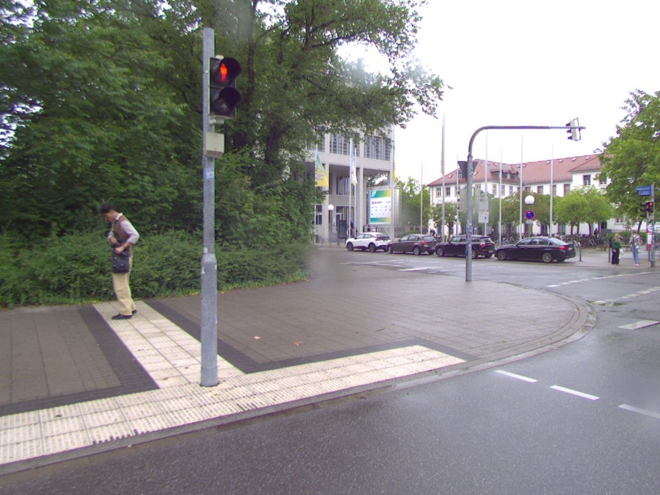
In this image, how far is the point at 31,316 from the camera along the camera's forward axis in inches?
304

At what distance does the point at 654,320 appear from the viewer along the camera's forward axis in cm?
885

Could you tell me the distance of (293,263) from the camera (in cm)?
1399

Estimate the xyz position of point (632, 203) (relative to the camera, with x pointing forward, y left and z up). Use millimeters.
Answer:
(28568, -18184, 2553)

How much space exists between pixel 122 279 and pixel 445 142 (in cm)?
3068

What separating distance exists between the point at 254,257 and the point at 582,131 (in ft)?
47.8

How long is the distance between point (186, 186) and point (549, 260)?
21498mm

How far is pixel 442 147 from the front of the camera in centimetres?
3509

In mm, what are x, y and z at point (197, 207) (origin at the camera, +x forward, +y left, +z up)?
(11813, 3285, 954)

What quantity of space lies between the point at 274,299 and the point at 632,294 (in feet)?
30.7

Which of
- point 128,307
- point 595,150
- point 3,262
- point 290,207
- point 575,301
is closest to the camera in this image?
point 128,307

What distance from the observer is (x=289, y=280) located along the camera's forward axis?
521 inches

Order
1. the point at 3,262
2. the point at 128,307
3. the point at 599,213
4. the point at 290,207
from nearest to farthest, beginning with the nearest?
the point at 128,307
the point at 3,262
the point at 290,207
the point at 599,213

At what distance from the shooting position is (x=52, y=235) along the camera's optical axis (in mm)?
10810

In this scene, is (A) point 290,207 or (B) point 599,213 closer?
(A) point 290,207

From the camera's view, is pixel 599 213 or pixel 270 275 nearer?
pixel 270 275

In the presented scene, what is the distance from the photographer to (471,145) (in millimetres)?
16269

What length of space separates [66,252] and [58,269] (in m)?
0.35

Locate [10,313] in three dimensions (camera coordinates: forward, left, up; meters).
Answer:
(7.91, 5.28, -1.05)

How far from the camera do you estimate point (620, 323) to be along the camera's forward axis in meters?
8.37

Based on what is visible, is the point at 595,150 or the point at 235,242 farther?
the point at 595,150

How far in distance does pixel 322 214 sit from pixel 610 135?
103 ft

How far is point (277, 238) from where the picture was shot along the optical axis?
48.3 feet
